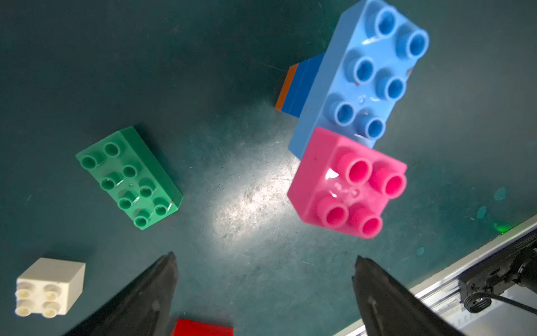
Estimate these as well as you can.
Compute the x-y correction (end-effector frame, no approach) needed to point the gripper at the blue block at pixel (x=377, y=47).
4.2 cm right and 9.3 cm up
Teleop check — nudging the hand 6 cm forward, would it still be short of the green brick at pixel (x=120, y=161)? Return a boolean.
false
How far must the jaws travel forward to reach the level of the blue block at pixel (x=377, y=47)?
1.9 cm
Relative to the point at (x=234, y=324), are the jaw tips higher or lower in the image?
higher
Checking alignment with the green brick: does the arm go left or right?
left
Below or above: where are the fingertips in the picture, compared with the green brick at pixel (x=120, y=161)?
below
